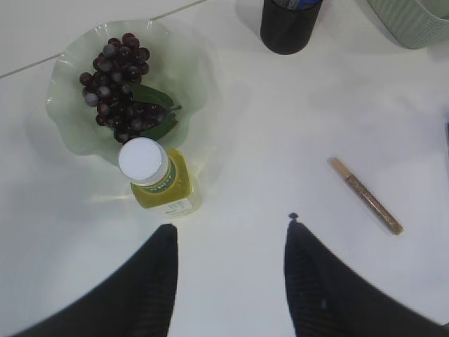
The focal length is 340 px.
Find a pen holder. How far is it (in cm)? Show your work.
Pixel: (285, 28)
Edge pixels: (261, 26), (312, 28)
Size in pixels = sqrt((312 - 261)^2 + (28 - 26)^2) = 51 px
Real size ≈ 7.5 cm
Depth = focal length * real size / size in pixels = 340 * 7.5 / 51 = 50.0 cm
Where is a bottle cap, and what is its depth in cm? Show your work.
Pixel: (142, 158)
Edge pixels: (125, 143), (161, 179)
Size in pixels = sqrt((161 - 125)^2 + (179 - 143)^2) = 51 px
Real size ≈ 4.4 cm
Depth = focal length * real size / size in pixels = 340 * 4.4 / 51 = 29.3 cm
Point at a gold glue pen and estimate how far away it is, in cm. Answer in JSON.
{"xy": [349, 178], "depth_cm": 48.2}
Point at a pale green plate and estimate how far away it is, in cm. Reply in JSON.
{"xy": [177, 74], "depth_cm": 52.3}
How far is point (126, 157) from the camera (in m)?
0.30
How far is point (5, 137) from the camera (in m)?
0.52
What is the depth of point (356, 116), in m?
0.52
